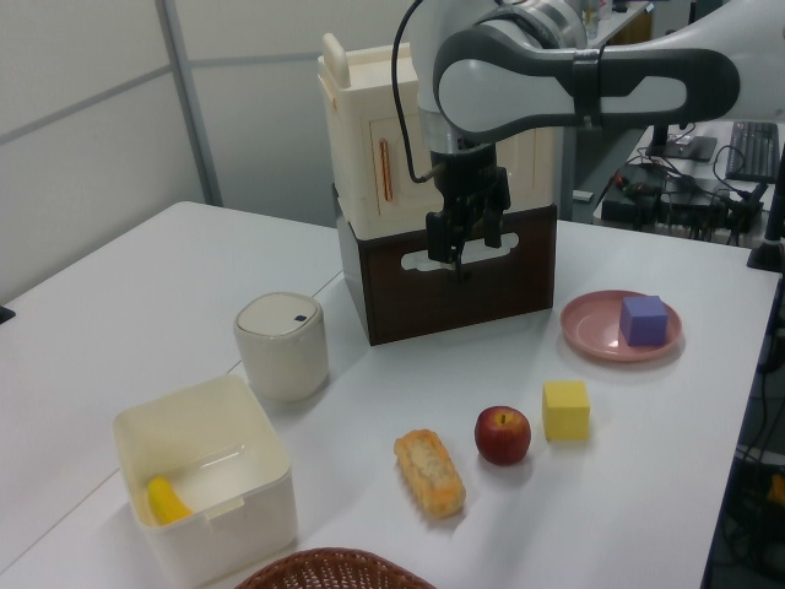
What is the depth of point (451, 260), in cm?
87.8
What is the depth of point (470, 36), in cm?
64.9
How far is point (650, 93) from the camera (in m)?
0.594
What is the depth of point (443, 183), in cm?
84.8
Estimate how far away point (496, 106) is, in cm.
64.9
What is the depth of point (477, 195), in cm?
88.1
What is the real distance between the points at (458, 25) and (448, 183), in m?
0.177
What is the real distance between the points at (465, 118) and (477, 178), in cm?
16.9
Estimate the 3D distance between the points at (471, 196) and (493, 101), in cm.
23.0
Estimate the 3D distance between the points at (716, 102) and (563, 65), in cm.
12.3
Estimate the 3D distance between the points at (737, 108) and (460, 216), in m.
0.338
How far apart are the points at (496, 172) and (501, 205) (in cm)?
9.6
